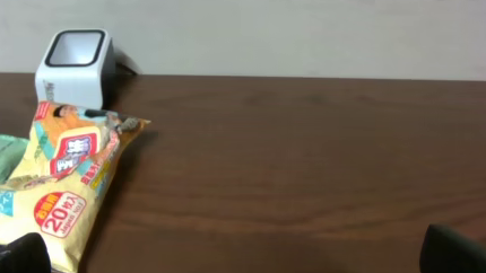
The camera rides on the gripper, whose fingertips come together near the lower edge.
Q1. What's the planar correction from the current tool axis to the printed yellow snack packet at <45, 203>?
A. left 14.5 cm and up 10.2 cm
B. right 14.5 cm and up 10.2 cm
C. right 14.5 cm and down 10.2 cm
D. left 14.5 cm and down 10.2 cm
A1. D.

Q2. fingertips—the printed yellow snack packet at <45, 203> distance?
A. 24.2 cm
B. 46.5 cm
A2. A.

